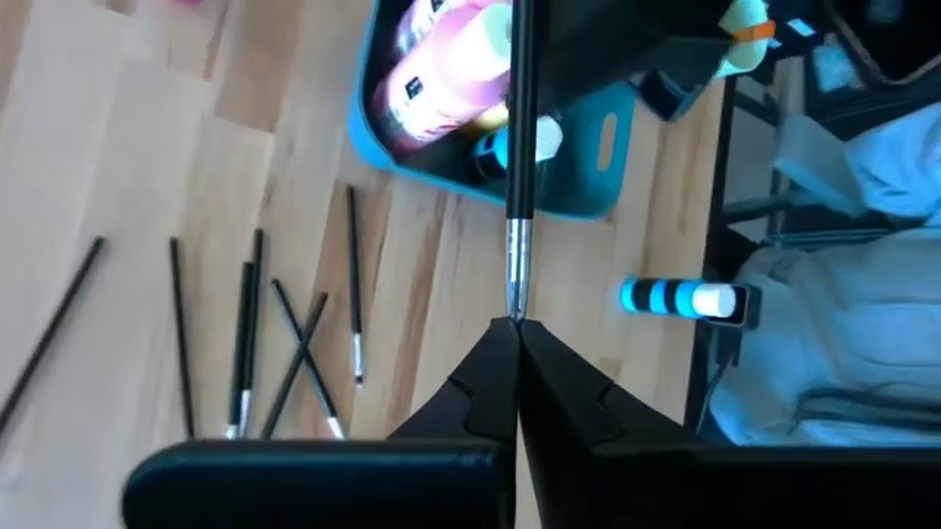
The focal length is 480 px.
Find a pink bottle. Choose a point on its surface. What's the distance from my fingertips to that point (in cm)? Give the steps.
Where the fingertips would meet: pixel (517, 351), depth ≈ 11.0 cm
Pink bottle: pixel (446, 83), depth ≈ 23.1 cm
Ahead = object depth − fingertip depth = 23.1 − 11.0 = 12.1 cm
Right of the fingertips ≈ -2.3 cm
Down from the fingertips ≈ -10.9 cm
Distance = √(ahead² + right² + down²) = √(12.1² + (-2.3)² + (-10.9)²) = 16.4 cm
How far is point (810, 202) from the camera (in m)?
0.83
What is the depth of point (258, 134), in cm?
31.3
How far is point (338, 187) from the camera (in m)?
0.34
